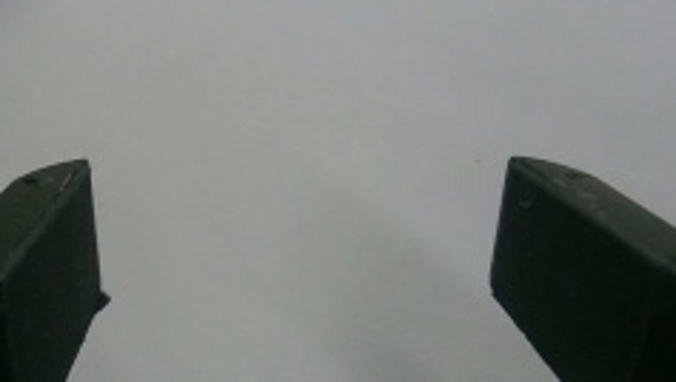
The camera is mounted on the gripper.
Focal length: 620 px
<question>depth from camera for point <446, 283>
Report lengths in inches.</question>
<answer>I'd estimate 6.6 in.</answer>
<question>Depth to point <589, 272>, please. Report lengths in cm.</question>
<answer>Estimated at 8.9 cm.</answer>
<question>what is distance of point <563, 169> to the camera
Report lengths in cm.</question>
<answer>10.6 cm or so.</answer>
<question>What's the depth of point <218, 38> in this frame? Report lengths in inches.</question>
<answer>10.0 in from the camera.</answer>
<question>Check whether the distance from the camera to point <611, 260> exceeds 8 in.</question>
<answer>nope</answer>
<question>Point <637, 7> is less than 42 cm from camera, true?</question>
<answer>yep</answer>
